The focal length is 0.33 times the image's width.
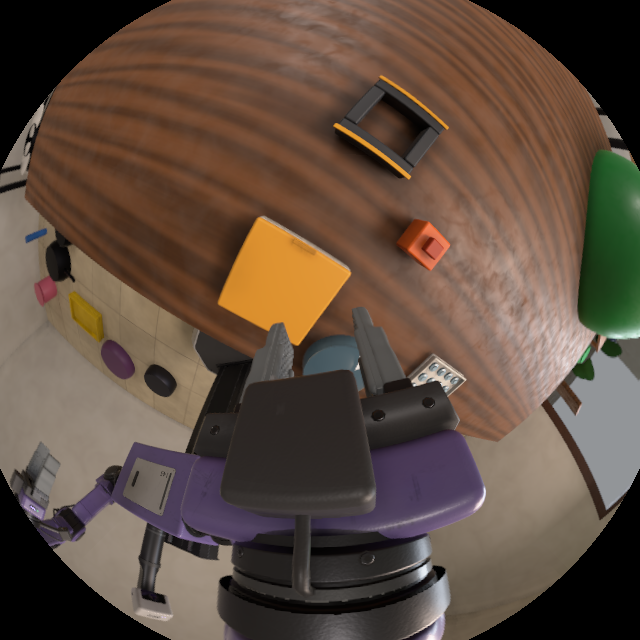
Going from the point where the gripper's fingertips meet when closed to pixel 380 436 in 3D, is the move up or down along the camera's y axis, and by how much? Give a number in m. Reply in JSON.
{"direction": "down", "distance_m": 0.027}

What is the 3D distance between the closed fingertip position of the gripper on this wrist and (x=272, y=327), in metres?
0.036

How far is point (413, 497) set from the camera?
3.6 centimetres

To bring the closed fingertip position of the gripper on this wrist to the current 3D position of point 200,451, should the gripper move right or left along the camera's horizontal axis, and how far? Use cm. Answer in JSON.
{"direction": "left", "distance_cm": 4.5}

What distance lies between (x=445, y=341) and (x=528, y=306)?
24.4 cm

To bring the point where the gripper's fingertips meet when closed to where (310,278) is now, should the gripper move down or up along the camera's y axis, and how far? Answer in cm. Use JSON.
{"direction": "up", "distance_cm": 5.8}

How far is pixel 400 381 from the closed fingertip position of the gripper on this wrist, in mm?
85

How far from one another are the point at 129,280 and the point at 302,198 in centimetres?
32.7

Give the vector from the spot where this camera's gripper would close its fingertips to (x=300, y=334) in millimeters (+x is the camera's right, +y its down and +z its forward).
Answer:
(-27, 12, 132)

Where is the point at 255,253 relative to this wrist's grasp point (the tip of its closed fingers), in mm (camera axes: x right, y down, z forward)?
(-76, -86, 74)

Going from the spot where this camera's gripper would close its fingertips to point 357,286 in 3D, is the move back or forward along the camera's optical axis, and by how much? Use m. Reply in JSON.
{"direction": "forward", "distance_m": 0.130}

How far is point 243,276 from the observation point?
24.6 cm

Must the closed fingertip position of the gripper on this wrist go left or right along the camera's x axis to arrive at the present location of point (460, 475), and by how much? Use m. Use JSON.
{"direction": "right", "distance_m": 0.036}

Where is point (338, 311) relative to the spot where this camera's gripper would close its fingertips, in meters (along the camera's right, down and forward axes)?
(0.026, -0.020, 0.149)

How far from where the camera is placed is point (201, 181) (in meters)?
0.205

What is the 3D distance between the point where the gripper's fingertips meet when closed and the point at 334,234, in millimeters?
150

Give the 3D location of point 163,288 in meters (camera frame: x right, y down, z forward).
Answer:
(-0.254, -0.051, 0.278)

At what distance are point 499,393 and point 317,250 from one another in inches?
26.43

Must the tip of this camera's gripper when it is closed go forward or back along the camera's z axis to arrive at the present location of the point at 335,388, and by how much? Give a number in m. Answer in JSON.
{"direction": "back", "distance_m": 0.109}

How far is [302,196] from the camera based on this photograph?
0.226 m
